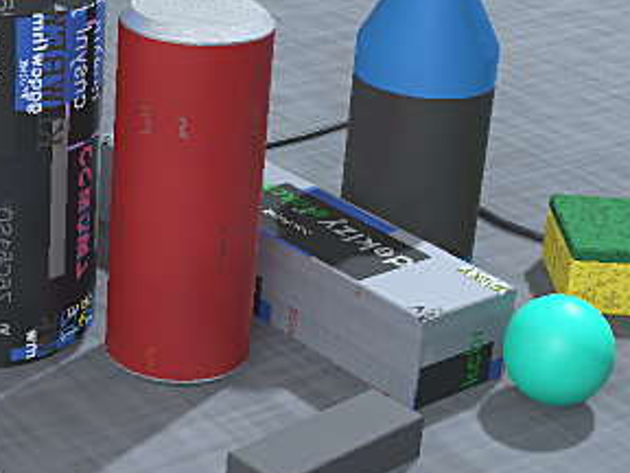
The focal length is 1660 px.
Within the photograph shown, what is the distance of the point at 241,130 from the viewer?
0.55 meters

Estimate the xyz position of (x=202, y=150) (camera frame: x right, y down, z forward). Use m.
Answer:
(-0.037, -0.029, 0.549)

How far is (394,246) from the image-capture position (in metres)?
0.63

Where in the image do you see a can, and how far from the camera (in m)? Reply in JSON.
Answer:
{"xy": [187, 182], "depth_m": 0.554}

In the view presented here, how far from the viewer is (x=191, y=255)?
0.56m

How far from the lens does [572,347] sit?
58.0 cm

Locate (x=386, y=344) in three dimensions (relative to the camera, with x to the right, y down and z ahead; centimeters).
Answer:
(2.5, 3.8, 59.1)

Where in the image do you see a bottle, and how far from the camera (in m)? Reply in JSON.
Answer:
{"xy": [425, 93], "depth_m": 0.635}

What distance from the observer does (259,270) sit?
63.7 centimetres

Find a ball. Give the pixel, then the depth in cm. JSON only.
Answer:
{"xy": [558, 351], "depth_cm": 58.0}

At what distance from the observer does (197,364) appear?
1.915 ft

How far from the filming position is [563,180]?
2.639 feet

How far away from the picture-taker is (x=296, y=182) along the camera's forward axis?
2.218 ft
